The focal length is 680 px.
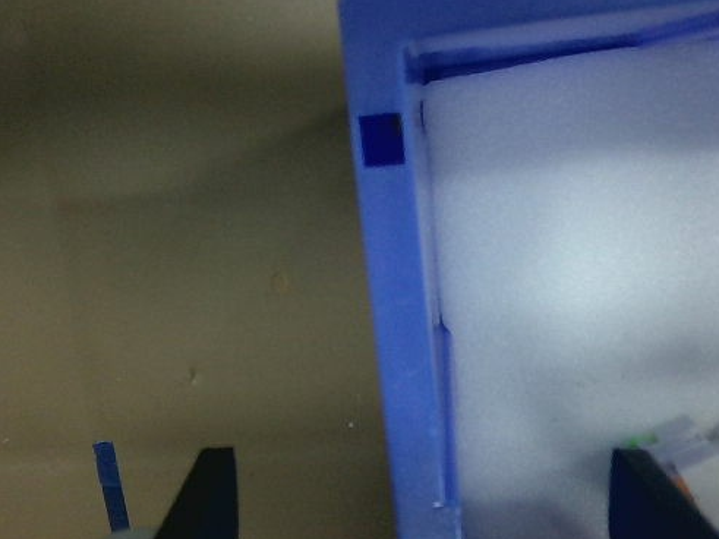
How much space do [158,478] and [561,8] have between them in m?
0.266

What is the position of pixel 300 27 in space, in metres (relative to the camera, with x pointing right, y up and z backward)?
(-0.023, 0.094, -0.260)

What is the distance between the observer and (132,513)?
1.033 ft

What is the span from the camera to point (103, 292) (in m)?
0.292

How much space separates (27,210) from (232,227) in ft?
0.293

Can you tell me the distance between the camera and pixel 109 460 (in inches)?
12.19

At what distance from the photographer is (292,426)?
0.297 meters

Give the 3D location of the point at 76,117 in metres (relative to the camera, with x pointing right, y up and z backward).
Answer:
(-0.116, 0.062, -0.276)

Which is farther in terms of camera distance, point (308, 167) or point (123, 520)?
point (123, 520)

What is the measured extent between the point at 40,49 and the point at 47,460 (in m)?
0.183

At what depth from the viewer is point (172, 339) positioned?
0.962ft

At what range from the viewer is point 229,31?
10.35 inches

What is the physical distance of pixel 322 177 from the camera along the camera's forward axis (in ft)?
0.888

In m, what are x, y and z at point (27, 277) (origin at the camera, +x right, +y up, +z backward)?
(-0.144, -0.003, -0.294)

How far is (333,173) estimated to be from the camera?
27.0cm

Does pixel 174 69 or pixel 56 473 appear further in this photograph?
pixel 56 473

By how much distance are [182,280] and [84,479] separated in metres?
0.109

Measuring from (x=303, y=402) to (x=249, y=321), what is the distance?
42 mm

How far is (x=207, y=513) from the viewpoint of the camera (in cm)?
12.2

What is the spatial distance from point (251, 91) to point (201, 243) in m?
0.066
